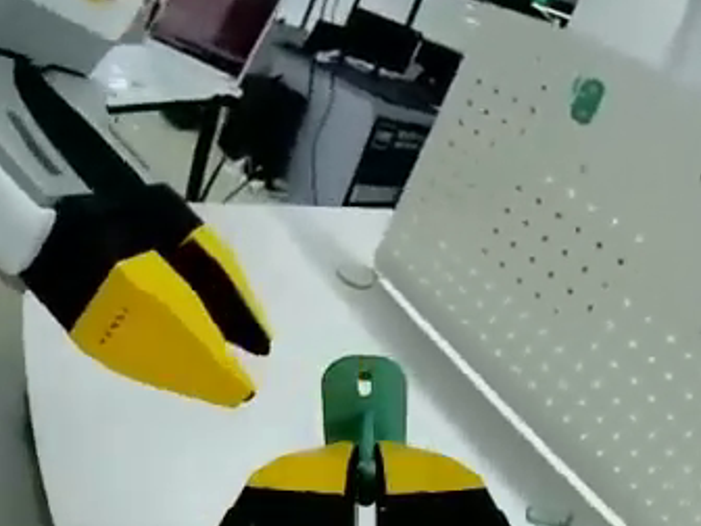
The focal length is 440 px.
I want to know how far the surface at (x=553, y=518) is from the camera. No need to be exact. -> 13in
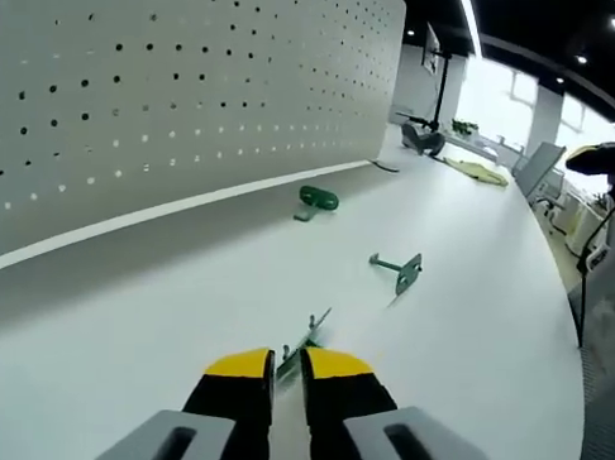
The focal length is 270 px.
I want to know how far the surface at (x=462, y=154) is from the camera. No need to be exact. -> 48in
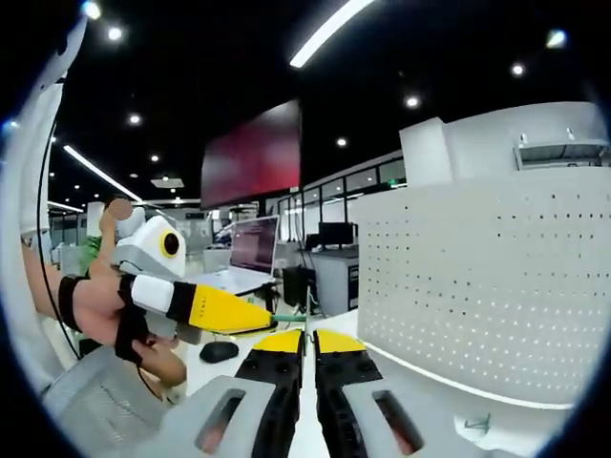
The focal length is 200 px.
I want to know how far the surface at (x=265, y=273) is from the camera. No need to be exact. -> 29in
